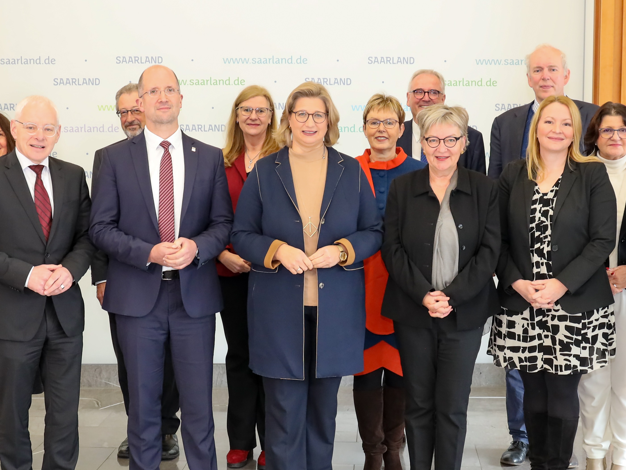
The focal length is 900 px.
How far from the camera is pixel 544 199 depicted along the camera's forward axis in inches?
146

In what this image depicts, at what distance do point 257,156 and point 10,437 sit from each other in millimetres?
1687

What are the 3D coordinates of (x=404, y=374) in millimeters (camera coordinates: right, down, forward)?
(385, 583, 3752)

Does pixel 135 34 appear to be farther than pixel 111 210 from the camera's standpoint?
Yes

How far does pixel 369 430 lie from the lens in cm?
424

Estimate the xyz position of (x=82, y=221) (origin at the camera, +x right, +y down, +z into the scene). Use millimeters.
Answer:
(-970, -55, 3823)

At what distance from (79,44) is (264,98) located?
2.42 metres

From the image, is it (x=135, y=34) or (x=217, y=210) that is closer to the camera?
(x=217, y=210)

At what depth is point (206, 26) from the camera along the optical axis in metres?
6.18

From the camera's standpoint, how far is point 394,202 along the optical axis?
3.77 meters

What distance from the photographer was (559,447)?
12.3 feet

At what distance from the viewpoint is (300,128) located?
369 centimetres

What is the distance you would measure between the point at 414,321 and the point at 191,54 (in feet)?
10.5

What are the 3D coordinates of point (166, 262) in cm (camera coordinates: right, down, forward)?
(-58, 11, 359)

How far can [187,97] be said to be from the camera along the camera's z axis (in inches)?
244

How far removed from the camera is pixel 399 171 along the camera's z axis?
13.8 ft

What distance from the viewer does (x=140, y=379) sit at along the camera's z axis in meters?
3.76

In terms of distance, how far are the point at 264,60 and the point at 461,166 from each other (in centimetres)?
267

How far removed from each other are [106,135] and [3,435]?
2940 millimetres

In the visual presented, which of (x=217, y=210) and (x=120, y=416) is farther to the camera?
(x=120, y=416)

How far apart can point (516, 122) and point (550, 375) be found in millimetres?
1593
